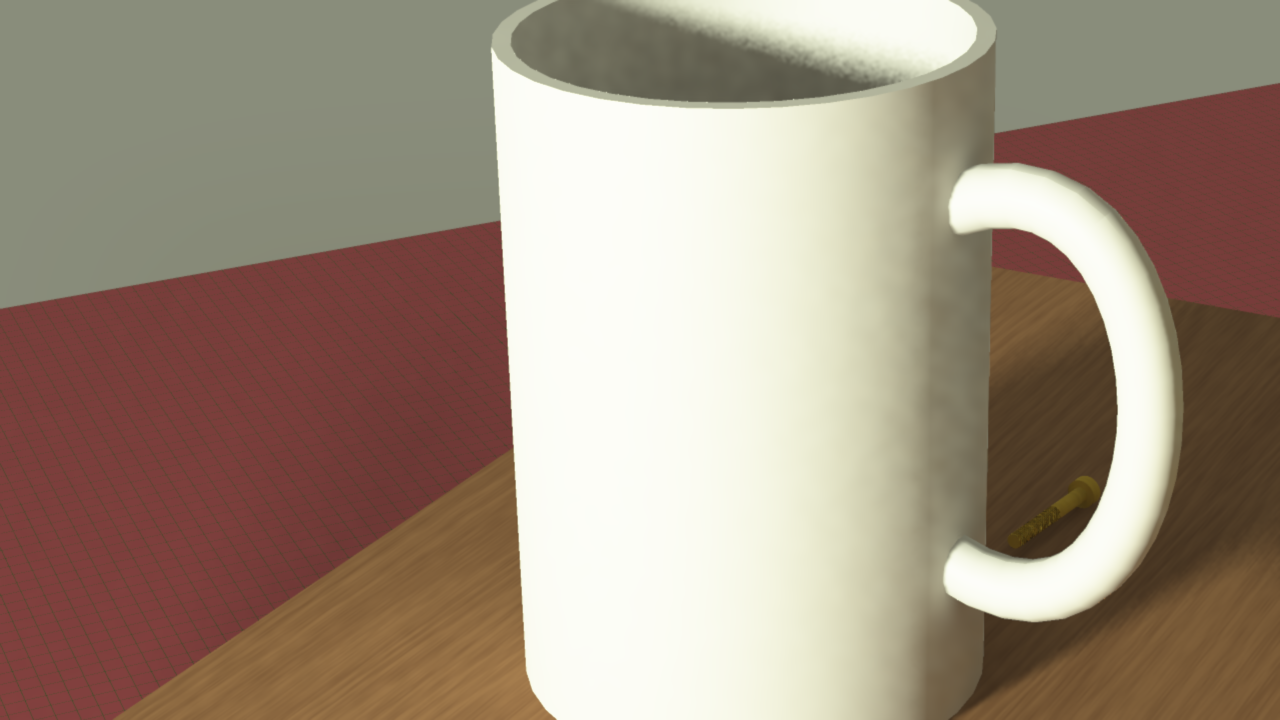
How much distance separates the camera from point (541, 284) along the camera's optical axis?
414 millimetres

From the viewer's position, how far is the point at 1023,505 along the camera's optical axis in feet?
1.689

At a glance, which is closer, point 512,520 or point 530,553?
point 530,553

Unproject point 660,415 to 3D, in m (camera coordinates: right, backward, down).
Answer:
(0.003, -0.408, 0.008)

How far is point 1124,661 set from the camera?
18.06 inches

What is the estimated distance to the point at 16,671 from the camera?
3775 millimetres

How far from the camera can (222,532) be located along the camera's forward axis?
4.155 meters

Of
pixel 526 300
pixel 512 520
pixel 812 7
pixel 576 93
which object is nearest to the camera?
pixel 576 93

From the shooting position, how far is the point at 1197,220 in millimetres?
5277

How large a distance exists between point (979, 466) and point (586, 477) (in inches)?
2.58

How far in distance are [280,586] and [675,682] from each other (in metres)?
3.611

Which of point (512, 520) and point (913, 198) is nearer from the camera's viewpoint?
point (913, 198)

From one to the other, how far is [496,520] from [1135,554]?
14.8cm

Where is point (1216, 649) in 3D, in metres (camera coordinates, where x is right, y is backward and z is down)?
(0.099, -0.462, 0.050)

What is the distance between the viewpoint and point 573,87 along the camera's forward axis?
1.304 ft

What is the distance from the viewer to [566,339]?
16.26 inches

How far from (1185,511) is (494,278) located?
4.621 metres
